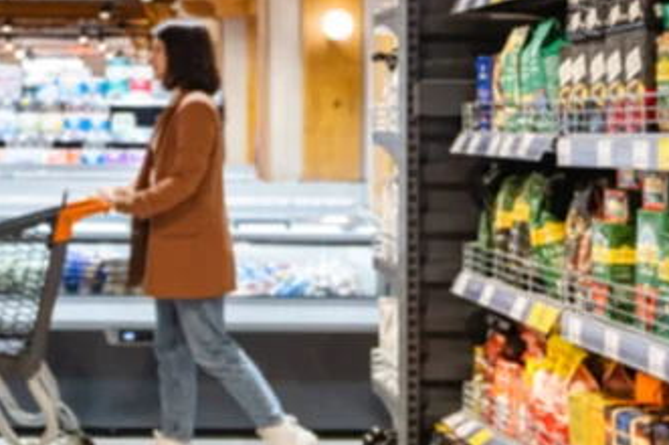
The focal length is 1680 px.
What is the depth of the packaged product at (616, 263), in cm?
275.4
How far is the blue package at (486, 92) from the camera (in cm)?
352.9
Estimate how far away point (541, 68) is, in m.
3.14
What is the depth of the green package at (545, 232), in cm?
319.5
